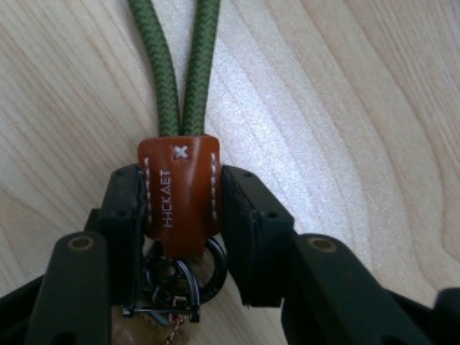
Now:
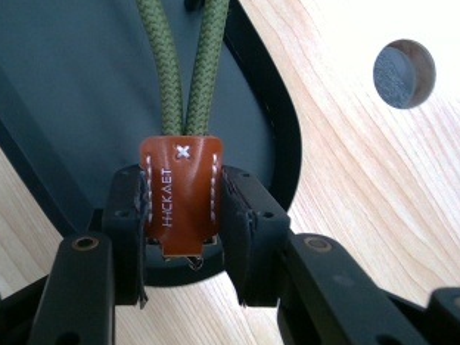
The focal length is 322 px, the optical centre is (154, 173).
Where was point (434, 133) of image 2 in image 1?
out of view
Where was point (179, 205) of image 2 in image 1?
moved
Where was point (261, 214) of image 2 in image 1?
on the gripper
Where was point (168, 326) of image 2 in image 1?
out of view
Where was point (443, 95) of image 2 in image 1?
out of view
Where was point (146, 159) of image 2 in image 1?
moved
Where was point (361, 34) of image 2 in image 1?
out of view
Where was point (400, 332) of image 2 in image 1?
on the gripper
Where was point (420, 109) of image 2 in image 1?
out of view
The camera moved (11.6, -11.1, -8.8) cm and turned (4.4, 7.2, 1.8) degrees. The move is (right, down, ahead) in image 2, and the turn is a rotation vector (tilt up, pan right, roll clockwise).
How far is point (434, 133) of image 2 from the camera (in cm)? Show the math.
Same point in image 1: out of view, so can't triangulate
Depth ~ 23.0 cm
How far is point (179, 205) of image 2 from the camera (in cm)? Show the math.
Same point in image 1: it moved, so can't triangulate
Depth ~ 9.7 cm
